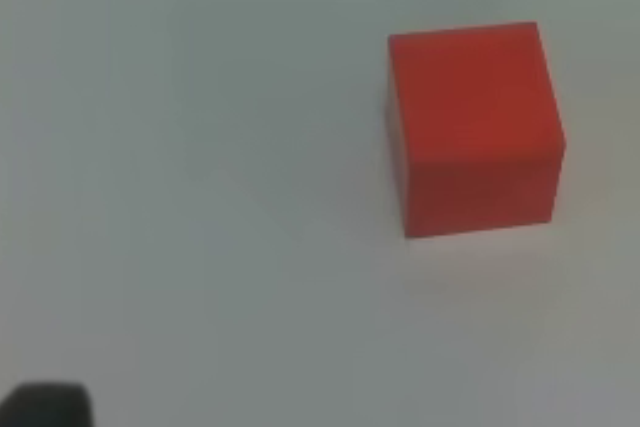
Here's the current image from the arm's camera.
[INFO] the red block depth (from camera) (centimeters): 35
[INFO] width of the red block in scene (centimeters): 4
